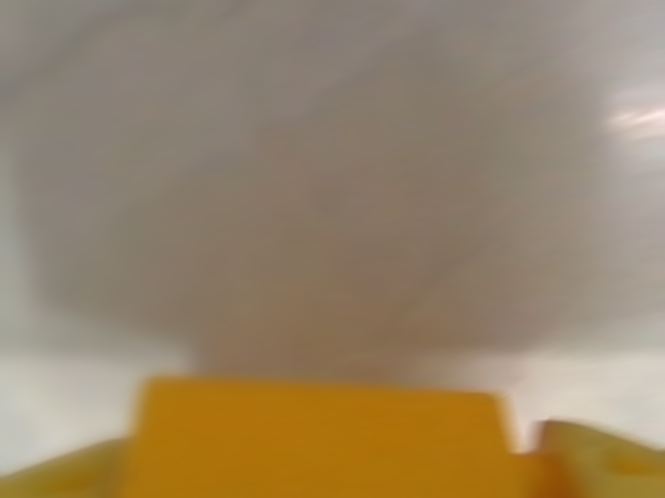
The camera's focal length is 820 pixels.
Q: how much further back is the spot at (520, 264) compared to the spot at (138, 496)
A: About 2.8 centimeters
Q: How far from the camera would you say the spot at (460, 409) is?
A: About 8.7 centimeters
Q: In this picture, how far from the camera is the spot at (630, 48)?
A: About 8.8 centimeters
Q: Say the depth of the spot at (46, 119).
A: About 9.3 centimeters
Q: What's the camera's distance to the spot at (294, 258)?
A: About 10.3 centimeters
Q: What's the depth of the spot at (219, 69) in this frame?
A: About 9.0 centimeters
